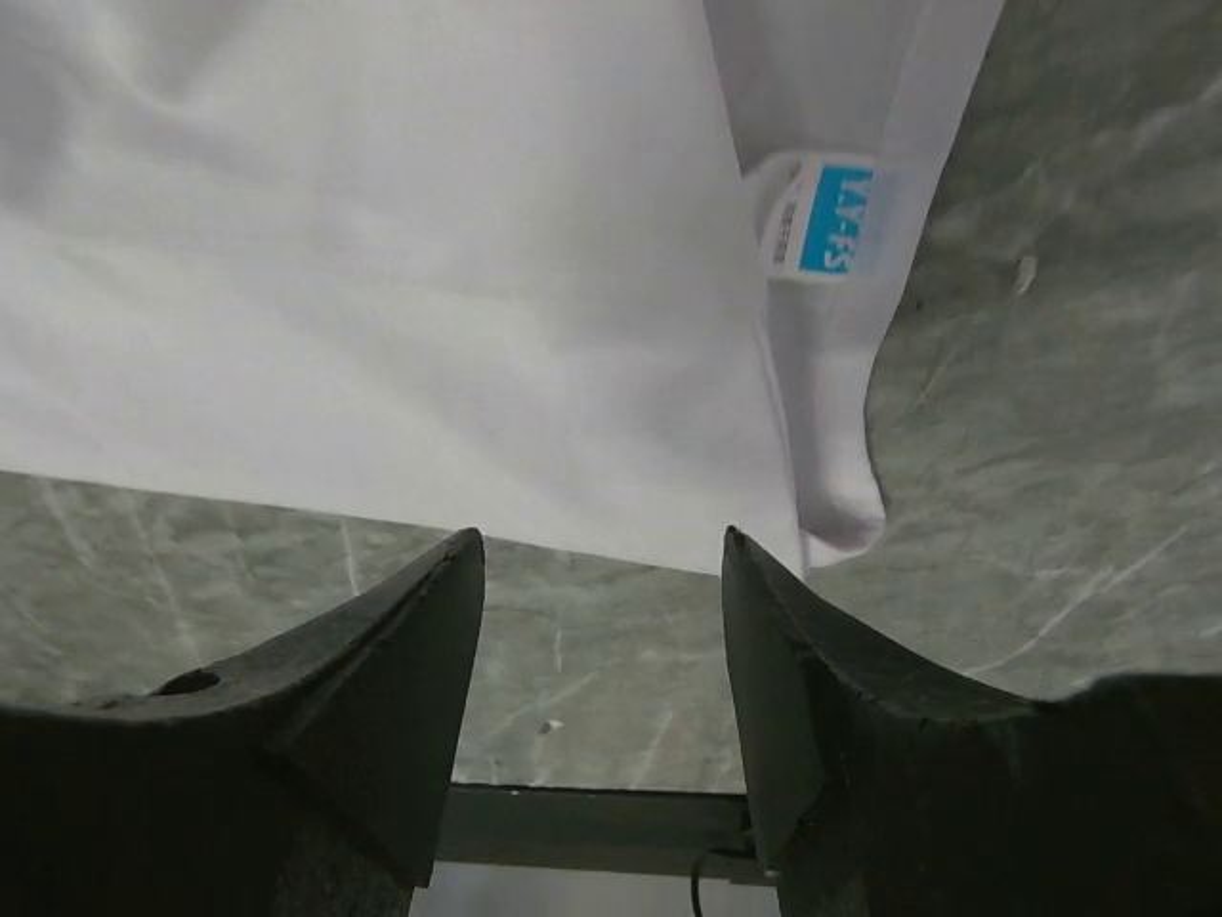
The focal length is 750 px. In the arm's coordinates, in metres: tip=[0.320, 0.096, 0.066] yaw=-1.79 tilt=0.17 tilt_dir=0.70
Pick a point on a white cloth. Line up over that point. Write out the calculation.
White cloth: pixel (379, 258)
Where the gripper would land: (635, 382)
Offset right in the picture ≈ -0.058 m
Offset up in the picture ≈ 0.031 m
Picture right, in the arm's axes = (cos(yaw), sin(yaw)) = (cos(-1.79), sin(-1.79)) = (-0.217, -0.976)
Picture up, in the arm's axes = (-sin(yaw), cos(yaw)) = (0.976, -0.217)
Move = offset right × picture right + offset up × picture up = -0.058 × (-0.217, -0.976) + 0.031 × (0.976, -0.217) = (0.043, 0.050) m
Goal = tip + move = (0.320, 0.096) + (0.043, 0.050) = (0.363, 0.146) m
Distance to move = √(0.043² + 0.050²) = 0.066 m
Lined up to begin with (within 0.02 m)? 0.066 ≥ 0.02, so no
